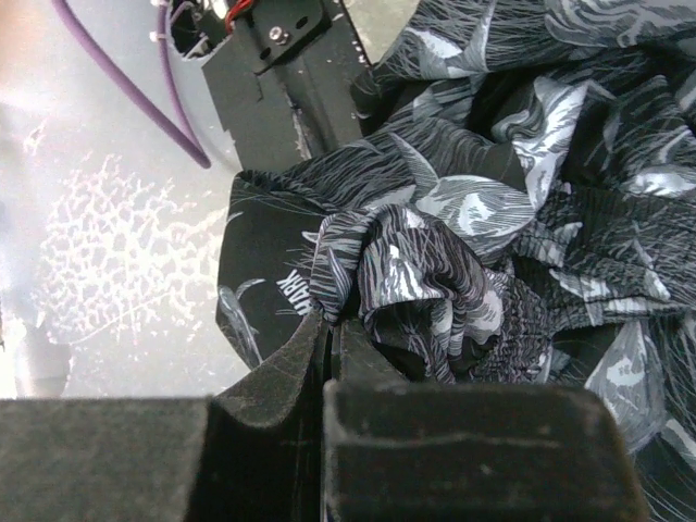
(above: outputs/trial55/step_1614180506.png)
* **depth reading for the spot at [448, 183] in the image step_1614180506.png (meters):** 0.18
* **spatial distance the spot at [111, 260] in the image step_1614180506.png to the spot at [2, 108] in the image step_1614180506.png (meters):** 0.29
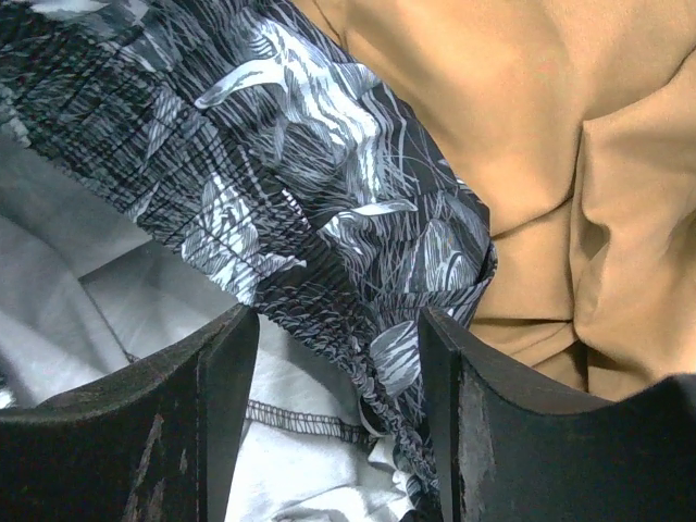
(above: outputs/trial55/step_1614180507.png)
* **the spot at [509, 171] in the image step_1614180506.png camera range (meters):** 0.18
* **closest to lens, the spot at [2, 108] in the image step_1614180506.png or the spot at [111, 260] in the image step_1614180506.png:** spot at [111, 260] in the image step_1614180506.png
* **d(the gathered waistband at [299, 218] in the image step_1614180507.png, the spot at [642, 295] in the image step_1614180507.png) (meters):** 0.16
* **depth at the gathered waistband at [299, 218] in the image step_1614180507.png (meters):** 0.15
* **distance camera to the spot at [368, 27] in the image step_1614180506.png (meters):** 0.31
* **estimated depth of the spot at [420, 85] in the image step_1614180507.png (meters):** 0.21
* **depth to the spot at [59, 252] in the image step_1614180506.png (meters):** 0.48
